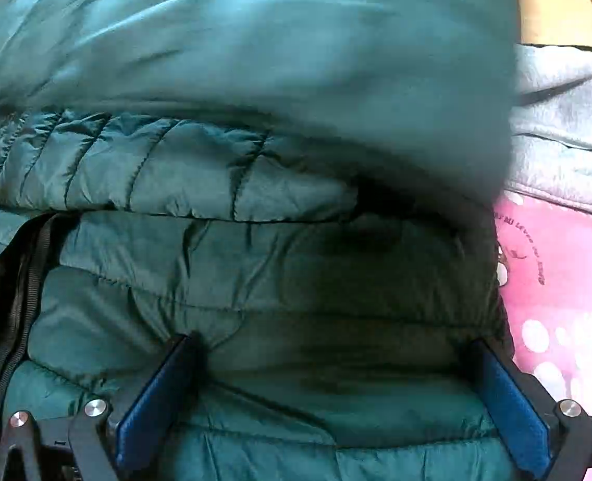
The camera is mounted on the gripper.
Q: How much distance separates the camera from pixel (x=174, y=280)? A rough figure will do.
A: About 12 cm.
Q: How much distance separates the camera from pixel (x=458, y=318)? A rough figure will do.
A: About 10 cm.
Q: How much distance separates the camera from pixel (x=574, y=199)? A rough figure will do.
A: About 14 cm.
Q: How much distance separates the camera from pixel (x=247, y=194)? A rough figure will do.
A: About 12 cm.
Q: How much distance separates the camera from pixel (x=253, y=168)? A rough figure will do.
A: About 12 cm.
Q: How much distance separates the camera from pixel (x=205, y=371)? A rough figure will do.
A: About 10 cm.
